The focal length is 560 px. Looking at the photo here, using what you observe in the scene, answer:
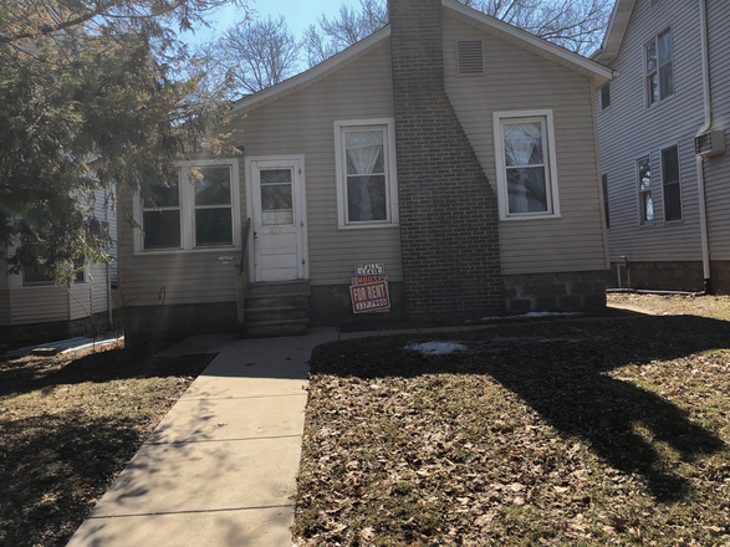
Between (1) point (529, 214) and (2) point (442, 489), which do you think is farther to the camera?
(1) point (529, 214)

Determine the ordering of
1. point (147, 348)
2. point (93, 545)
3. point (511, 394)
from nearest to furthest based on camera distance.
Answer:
point (93, 545) < point (511, 394) < point (147, 348)

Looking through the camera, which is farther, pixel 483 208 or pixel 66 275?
pixel 483 208

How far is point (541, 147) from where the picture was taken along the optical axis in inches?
381

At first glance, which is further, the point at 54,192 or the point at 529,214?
the point at 529,214

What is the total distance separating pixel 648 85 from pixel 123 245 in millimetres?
13139

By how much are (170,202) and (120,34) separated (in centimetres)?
416

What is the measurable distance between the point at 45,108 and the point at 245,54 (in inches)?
843

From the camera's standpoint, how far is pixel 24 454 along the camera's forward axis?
157 inches

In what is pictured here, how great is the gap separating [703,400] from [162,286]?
7886 millimetres

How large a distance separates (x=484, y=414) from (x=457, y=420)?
0.24m

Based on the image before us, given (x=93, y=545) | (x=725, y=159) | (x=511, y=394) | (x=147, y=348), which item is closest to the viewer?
(x=93, y=545)

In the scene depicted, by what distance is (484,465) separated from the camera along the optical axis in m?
3.48

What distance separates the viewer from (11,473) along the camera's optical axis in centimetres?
366

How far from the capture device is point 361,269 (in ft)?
30.6

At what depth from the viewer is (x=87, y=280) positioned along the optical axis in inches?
526

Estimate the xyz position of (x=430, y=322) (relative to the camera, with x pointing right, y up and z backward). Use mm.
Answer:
(1087, -812, -9189)

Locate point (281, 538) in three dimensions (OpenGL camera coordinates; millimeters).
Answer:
(-423, -1346, -2813)

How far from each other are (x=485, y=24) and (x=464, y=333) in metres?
5.37

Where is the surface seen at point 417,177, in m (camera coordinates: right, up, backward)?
(0.87, 1.60, -9.26)

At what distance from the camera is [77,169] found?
574 cm

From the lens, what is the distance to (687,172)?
506 inches

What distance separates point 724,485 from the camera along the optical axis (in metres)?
3.08
